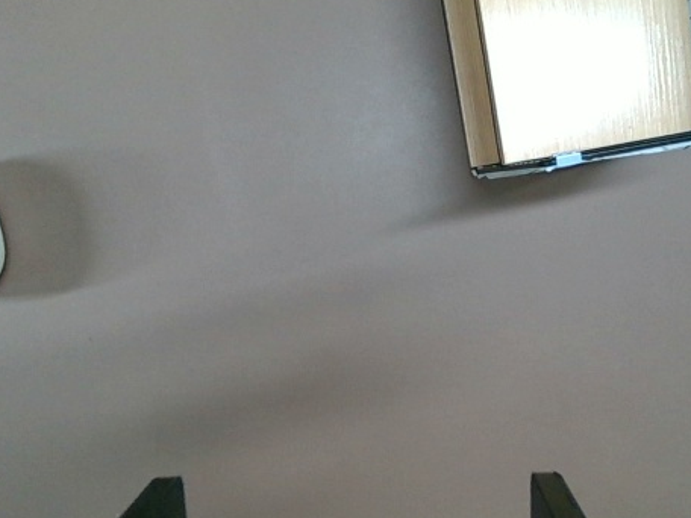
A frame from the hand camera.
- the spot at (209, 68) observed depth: 59.5 cm
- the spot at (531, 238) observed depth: 60.0 cm
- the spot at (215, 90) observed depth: 59.8 cm
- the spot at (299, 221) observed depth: 60.9 cm
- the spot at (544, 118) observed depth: 42.8 cm
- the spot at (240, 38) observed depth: 59.1 cm
